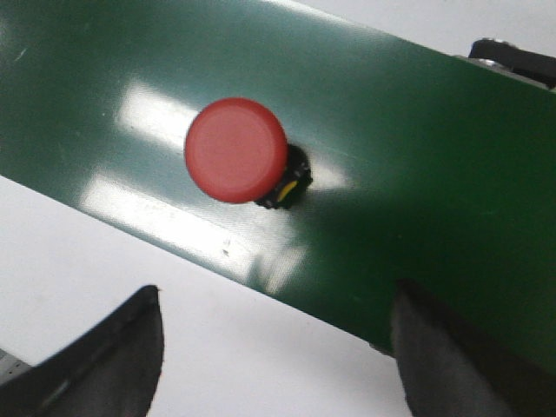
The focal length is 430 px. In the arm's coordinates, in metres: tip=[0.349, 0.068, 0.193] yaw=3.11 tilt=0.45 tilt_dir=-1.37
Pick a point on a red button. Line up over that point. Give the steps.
Red button: pixel (236, 143)
Going straight down, the gripper lands at: (307, 275)
Offset right in the image ≈ -0.017 m
Offset up in the image ≈ 0.052 m
Image right, in the arm's axes = (cos(yaw), sin(yaw)) = (cos(3.11), sin(3.11)) = (-1.000, 0.032)
Image up, in the arm's axes = (-sin(yaw), cos(yaw)) = (-0.032, -1.000)
Move = offset right × image right + offset up × image up = -0.017 × (-1.000, 0.032) + 0.052 × (-0.032, -1.000) = (0.015, -0.053) m
Goal = tip + move = (0.349, 0.068) + (0.015, -0.053) = (0.364, 0.015) m
Distance to move = √(0.015² + (-0.053)²) = 0.055 m
Already lined up (within 0.02 m)? 0.055 ≥ 0.02, so no
